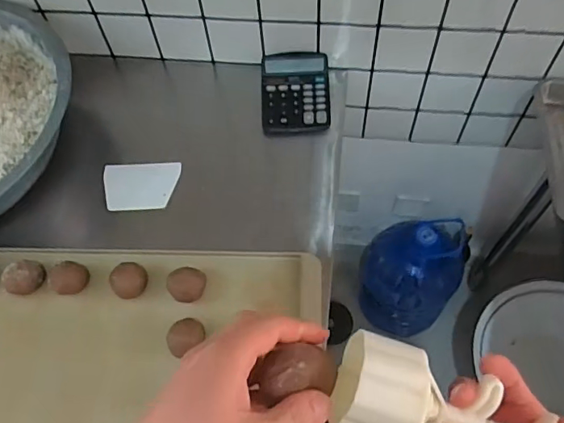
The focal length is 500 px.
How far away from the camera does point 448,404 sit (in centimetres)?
33.9

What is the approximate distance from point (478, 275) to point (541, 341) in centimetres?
31.2

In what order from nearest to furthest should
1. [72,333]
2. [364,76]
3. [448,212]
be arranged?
[72,333]
[364,76]
[448,212]

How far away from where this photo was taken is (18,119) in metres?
0.748

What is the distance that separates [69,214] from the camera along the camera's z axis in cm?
85.0

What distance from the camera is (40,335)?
656mm

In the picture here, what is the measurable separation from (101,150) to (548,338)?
3.345ft

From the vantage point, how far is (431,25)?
2.627ft

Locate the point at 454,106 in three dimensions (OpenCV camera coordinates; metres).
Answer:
(0.331, -0.200, 0.953)

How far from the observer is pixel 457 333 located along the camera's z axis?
4.636ft

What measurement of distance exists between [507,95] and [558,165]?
0.205m

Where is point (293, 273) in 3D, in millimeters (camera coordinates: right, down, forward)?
(16, 87, 698)

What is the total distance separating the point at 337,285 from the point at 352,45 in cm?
84.3

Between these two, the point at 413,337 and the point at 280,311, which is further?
the point at 413,337

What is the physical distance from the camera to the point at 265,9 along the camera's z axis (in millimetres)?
819

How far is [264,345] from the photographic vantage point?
0.318 meters

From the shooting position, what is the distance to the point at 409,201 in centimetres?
127.9

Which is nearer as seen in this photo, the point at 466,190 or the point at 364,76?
the point at 364,76

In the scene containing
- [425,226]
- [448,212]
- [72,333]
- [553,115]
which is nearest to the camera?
[72,333]

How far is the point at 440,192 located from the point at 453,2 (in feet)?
1.844

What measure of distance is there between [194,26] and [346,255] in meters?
0.868

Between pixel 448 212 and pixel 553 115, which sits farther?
pixel 448 212

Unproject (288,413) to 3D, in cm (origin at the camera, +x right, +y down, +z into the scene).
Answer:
(0.4, 12.2, 30.2)
